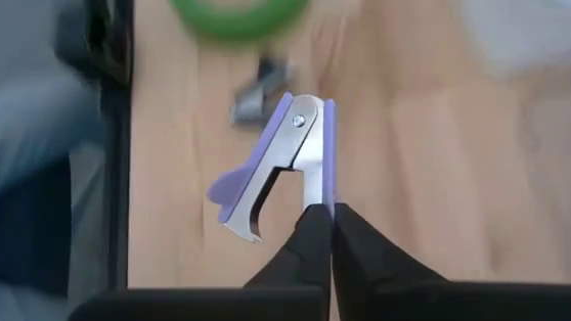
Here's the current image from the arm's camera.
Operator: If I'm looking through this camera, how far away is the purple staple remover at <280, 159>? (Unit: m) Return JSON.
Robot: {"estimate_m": 0.119}
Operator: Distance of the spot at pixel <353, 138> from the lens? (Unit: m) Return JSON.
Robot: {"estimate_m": 0.238}
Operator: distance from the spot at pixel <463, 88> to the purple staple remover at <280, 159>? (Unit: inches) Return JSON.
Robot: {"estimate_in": 7.2}
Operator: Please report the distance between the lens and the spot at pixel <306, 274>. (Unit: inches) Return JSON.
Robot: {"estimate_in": 2.4}
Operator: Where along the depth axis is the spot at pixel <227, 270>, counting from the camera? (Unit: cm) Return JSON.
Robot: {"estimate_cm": 22.7}
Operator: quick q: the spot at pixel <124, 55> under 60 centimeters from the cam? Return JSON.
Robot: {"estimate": true}
